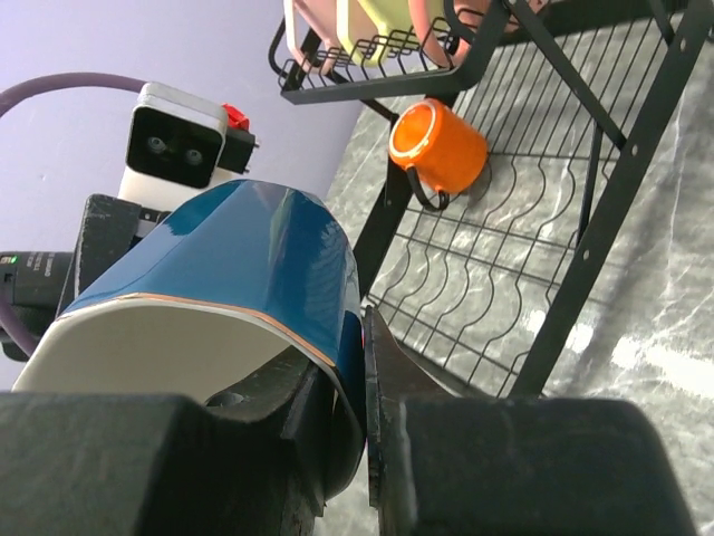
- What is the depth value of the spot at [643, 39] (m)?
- 0.438 m
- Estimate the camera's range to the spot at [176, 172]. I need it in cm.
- 21.5 cm
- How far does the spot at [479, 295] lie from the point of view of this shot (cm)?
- 49.2 cm
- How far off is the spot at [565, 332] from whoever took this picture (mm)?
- 371 mm
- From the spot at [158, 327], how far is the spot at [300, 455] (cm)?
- 7.1 cm
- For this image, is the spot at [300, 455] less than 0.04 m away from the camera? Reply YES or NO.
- NO
